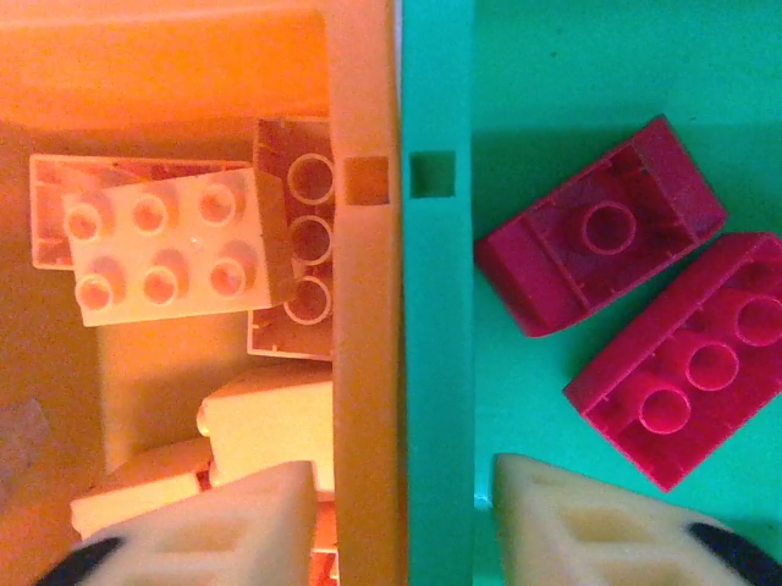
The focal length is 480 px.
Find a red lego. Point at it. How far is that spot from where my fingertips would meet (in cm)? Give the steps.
Where the fingertips would meet: at (403, 480), depth: about 9.3 cm
Red lego: at (639, 208), depth: about 12.2 cm
Forward = object depth - fingertip depth = 12.2 - 9.3 = 2.9 cm
Right of the fingertips: about 6.2 cm
Down from the fingertips: about -5.9 cm
Distance = sqrt(forward^2 + right^2 + down^2) = sqrt(2.9^2 + 6.2^2 + (-5.9)^2) = 9.0 cm
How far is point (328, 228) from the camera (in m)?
0.126
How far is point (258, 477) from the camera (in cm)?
8.2
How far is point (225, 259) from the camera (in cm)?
10.4
